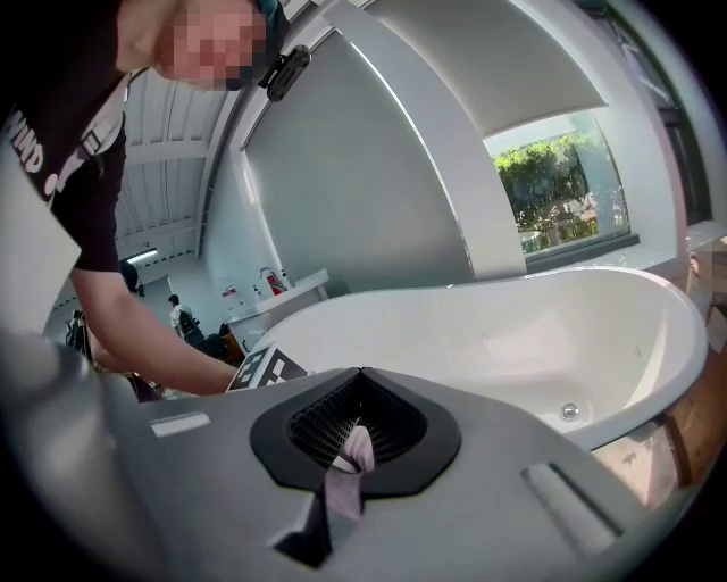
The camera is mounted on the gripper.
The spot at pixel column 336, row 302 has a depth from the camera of 32.7 in.
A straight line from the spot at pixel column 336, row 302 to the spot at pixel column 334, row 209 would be 24.0 in long.
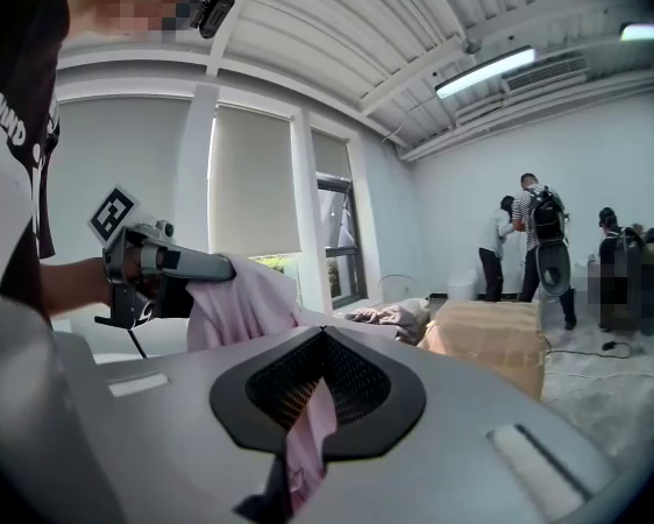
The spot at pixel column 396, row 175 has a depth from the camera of 92.7 in.
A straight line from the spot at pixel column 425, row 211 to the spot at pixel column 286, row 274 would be 96.9 in long.
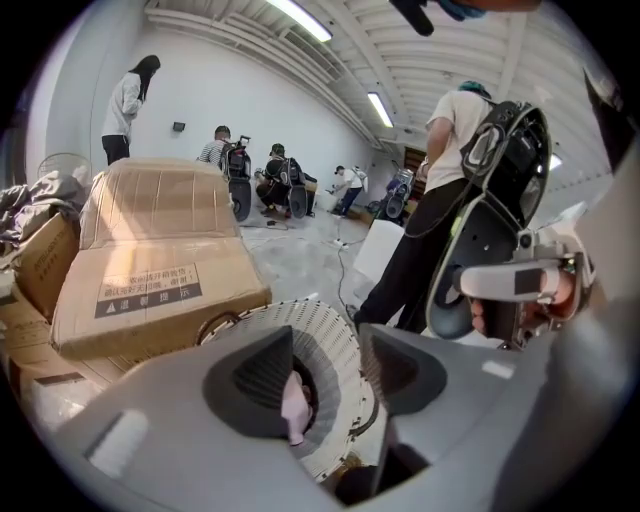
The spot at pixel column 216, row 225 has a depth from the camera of 18.9 in.
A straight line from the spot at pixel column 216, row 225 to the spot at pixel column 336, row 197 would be 139.4 in long.
